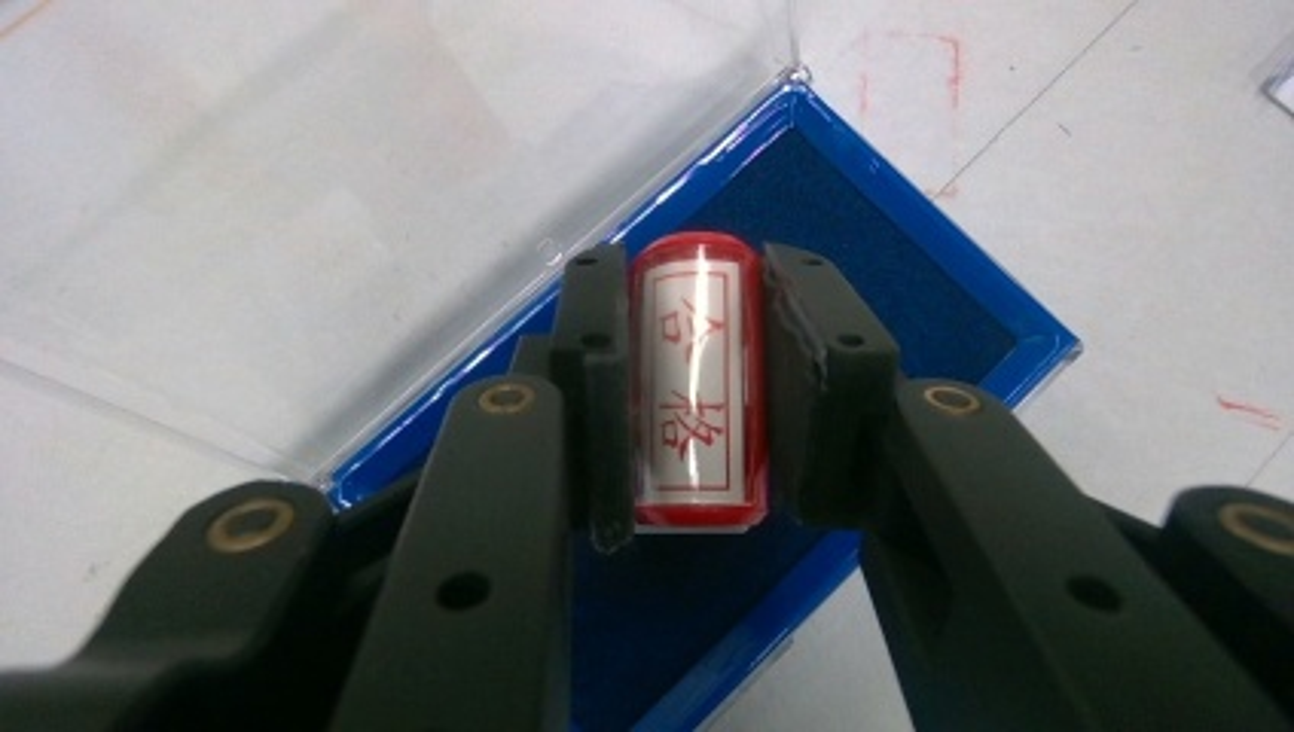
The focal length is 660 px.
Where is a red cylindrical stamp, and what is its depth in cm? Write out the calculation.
Pixel: (694, 276)
Edge pixels: (696, 233), (701, 528)
Apparent size = sqrt((701 - 696)**2 + (528 - 233)**2) = 295 px
Physical size ~ 4.7 cm
Depth = focal length * physical size / apparent size = 660 * 4.7 / 295 = 10.5 cm
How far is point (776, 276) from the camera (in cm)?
10.4
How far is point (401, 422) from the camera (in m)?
0.130
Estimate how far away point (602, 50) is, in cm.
16.5
